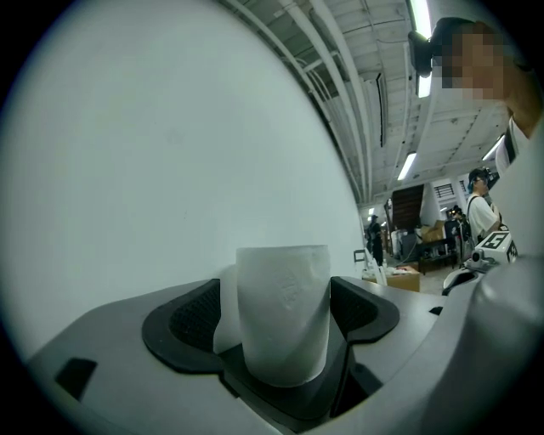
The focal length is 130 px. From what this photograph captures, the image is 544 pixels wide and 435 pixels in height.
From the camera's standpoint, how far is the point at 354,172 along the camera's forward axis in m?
2.327

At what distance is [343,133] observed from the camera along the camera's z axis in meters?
1.416

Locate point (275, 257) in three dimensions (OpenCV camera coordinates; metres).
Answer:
(0.002, 0.029, 0.088)

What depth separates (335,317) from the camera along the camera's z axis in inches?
3.36

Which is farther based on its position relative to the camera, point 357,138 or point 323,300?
point 357,138

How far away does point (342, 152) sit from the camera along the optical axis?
5.270ft

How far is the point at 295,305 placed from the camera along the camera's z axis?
0.083 meters

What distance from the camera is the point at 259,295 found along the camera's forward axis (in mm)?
86

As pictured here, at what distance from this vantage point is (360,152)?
64.39 inches

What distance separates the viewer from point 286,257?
8.8cm

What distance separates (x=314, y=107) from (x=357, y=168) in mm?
1697

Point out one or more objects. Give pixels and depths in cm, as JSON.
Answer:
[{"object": "roll", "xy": [283, 314], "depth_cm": 8.2}]

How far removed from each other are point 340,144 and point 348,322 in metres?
1.932

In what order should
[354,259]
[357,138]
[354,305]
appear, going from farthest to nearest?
1. [357,138]
2. [354,259]
3. [354,305]

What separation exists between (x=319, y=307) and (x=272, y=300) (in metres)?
0.043

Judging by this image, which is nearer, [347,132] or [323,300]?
[323,300]

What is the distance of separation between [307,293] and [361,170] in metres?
2.791

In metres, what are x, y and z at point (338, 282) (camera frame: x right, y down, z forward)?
(0.054, 0.055, 0.093)
